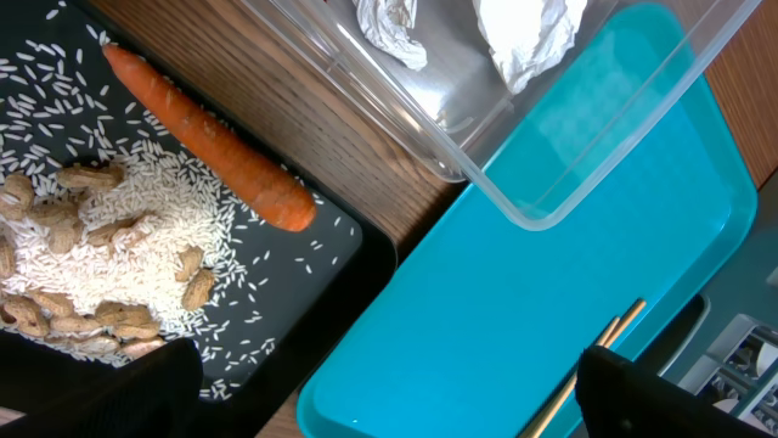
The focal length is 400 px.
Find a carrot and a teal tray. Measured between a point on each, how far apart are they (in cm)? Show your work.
Carrot: pixel (260, 183), depth ≈ 21.2 cm
Teal tray: pixel (450, 364), depth ≈ 34.1 cm
Offset in the image plane ≈ 18.9 cm
Depth offset = 34.1 − 21.2 = 12.9 cm
Straight-line distance = √(offset in the image plane² + depth offset²) = √(18.9² + 12.9²) = 22.9 cm
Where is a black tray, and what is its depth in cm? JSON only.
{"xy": [234, 417], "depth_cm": 27.0}
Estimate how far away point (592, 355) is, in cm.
9.0
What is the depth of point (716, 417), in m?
0.061
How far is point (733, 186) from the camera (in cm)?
38.0
